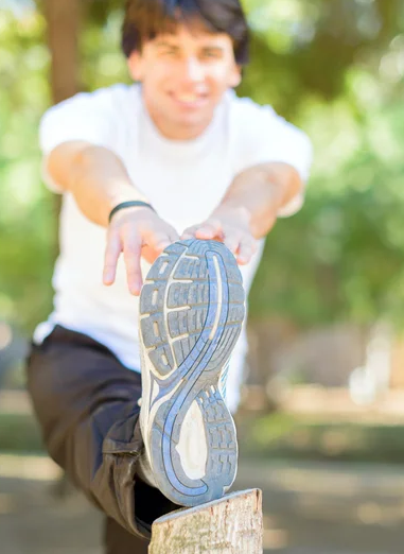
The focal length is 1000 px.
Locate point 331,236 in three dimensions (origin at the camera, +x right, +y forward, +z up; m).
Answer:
(1.59, 12.31, 0.50)

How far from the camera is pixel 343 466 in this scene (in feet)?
37.1

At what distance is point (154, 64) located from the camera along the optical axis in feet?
8.30

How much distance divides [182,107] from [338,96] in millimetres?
6326

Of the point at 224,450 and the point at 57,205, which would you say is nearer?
the point at 224,450

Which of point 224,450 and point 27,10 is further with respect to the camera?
point 27,10

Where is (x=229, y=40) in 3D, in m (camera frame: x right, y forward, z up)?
(0.07, 2.53, 0.60)

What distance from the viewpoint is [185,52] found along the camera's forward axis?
8.17 ft

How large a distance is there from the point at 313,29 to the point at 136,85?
5995 mm

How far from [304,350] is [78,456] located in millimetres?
23072

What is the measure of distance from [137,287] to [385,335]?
2293cm

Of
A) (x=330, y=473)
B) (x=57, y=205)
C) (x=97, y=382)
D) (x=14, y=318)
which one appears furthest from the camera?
(x=14, y=318)

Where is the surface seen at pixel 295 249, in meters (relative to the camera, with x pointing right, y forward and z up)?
(1.12, 12.05, 0.33)

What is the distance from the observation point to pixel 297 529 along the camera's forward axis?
296 inches

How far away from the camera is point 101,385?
7.82 ft

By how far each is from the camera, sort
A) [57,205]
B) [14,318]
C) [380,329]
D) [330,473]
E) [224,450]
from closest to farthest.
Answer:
[224,450], [57,205], [330,473], [14,318], [380,329]

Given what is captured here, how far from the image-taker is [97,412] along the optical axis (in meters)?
2.33

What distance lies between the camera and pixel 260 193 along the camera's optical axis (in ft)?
8.11

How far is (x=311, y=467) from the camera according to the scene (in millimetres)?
11078

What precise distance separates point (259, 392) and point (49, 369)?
18.7 metres

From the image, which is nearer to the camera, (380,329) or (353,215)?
(353,215)

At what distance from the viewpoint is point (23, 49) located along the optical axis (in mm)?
9210

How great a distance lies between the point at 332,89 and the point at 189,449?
7.09 metres
